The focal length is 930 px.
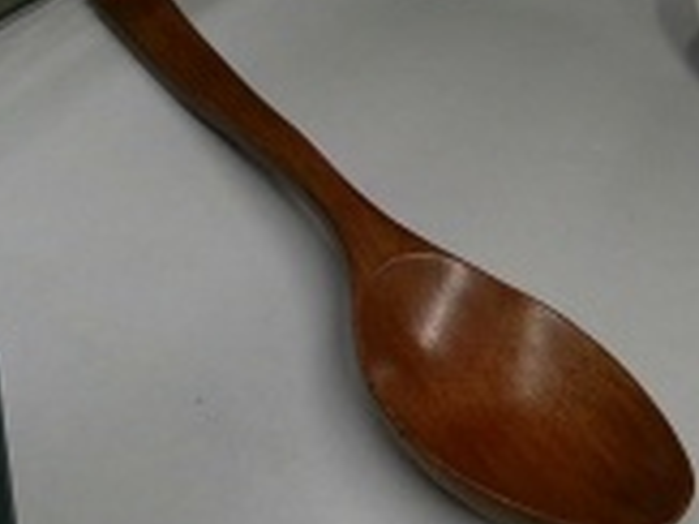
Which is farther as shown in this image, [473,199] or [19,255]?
[473,199]

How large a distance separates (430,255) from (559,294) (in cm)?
3.3

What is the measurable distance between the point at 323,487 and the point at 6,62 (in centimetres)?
12.4

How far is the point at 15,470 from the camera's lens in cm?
14.2

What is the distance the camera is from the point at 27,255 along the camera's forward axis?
0.567 feet

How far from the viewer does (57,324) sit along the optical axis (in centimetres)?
16.3

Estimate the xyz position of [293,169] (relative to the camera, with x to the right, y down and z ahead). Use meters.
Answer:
(-0.011, -0.018, 0.187)

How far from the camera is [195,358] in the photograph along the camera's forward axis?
162 mm

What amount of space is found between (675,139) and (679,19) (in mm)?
59

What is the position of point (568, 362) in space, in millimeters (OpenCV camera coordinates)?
(36, 17, 154)

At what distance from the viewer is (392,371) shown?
0.492 feet

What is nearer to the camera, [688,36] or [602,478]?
[602,478]

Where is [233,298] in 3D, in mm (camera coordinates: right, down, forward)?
(-21, 7, 173)

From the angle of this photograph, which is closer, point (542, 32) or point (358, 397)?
point (358, 397)

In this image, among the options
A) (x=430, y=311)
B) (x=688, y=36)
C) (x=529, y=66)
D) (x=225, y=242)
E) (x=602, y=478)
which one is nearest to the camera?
(x=602, y=478)

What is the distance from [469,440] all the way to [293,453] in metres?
0.030

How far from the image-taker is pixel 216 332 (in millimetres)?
167

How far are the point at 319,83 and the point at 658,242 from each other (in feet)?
0.280

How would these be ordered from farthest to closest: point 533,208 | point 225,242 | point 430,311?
point 533,208 > point 225,242 > point 430,311

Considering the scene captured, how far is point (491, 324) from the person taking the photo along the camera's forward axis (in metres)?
0.158

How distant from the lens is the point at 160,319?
0.548ft

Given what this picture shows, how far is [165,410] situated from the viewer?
15.4 centimetres

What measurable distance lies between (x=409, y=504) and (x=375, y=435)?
0.014 meters
